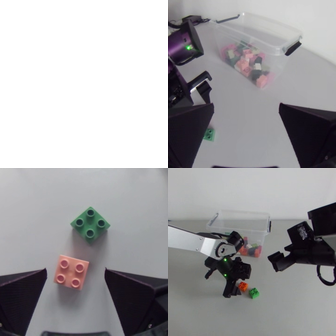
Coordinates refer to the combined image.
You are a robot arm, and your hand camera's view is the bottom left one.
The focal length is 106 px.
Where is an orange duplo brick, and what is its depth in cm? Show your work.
Location: (72, 272)
Opposite edges: (56, 268), (85, 276)
Apparent size = √((85 − 56)² + (276 − 268)²) = 30 px
True size ≈ 3.0 cm
Distance = focal length × true size / apparent size = 106 × 3.0 / 30 = 10.6 cm
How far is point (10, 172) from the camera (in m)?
0.17
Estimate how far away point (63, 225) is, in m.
0.13
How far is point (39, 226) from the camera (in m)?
0.14
